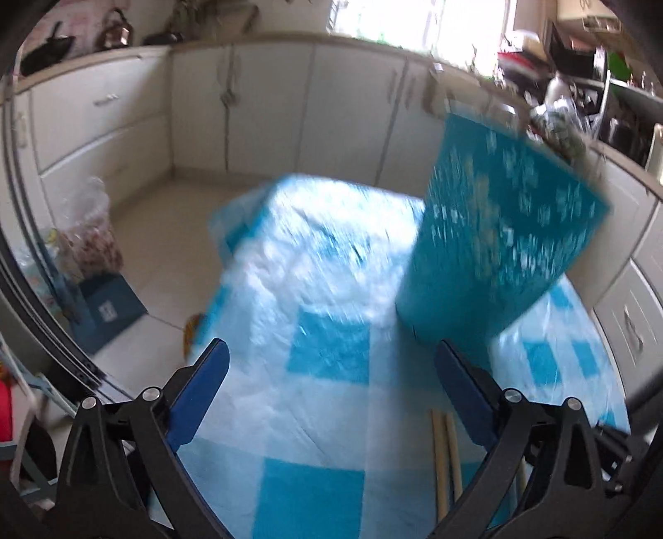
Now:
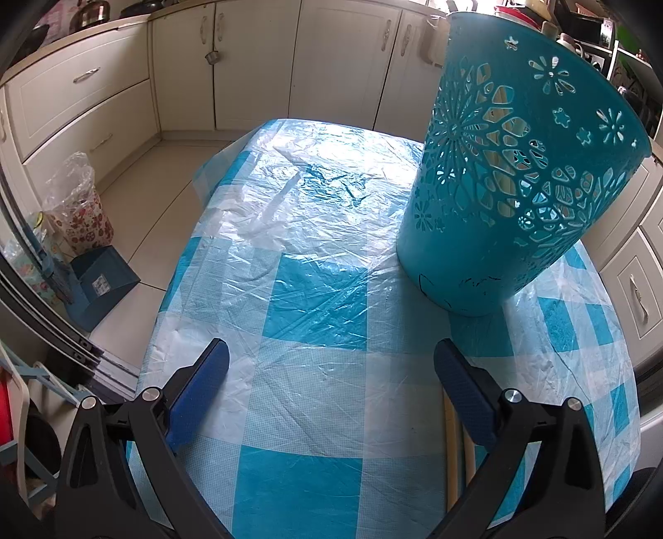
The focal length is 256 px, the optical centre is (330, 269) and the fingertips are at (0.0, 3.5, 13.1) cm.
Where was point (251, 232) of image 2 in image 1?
[274, 284]
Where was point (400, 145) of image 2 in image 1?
[403, 206]
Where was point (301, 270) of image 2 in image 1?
[315, 318]
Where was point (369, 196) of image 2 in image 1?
[373, 257]
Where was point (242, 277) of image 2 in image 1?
[267, 322]
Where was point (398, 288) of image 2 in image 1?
[396, 335]
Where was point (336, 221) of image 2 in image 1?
[344, 278]
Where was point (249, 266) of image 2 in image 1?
[272, 313]
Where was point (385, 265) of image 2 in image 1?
[385, 317]
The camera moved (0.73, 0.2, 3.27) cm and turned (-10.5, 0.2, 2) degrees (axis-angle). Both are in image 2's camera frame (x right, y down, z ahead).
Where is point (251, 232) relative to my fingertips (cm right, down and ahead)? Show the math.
Same point in image 1: (274, 284)
Lens distortion: too large to triangulate
Depth: about 15.8 cm
Right of the camera: about -5.1 cm
Down from the camera: about -2.4 cm
Offset = (right, down, depth) - fingertips = (-5.1, -2.4, 15.8) - (0.0, 3.5, 13.1) = (-5.1, -5.9, 2.7) cm
If I closed now, would that point be between the fingertips? no
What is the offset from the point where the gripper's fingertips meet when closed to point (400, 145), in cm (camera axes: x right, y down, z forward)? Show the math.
Same point in image 1: (403, 206)
Lens distortion: too large to triangulate
Depth: about 29.2 cm
Right of the camera: about 9.0 cm
Down from the camera: about -15.9 cm
Offset = (right, down, depth) - fingertips = (9.0, -15.9, 29.2) - (0.0, 3.5, 13.1) = (9.0, -19.4, 16.1) cm
If I closed now, would that point be between the fingertips? no
